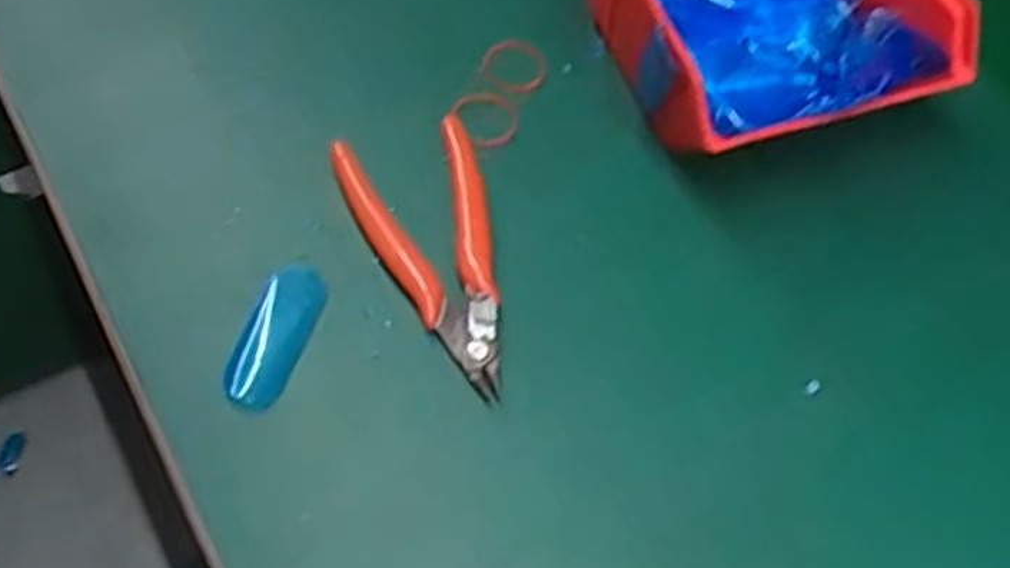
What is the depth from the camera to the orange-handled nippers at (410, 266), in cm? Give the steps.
Opposite edges: (335, 141), (497, 400)
Real size across the view ≈ 12.1 cm
Size in the image = √((497 − 335)² + (400 − 141)²) = 305 px
Focal length ≈ 920 px
Distance from the camera = focal length × real size ÷ size in the image = 920 × 12.1 ÷ 305 = 36.5 cm
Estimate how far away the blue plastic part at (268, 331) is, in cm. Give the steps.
Opposite edges: (310, 267), (239, 408)
Real size across the view ≈ 6.0 cm
Size in the image = √((310 − 239)² + (408 − 267)²) = 158 px
Distance from the camera = focal length × real size ÷ size in the image = 920 × 6.0 ÷ 158 = 34.9 cm
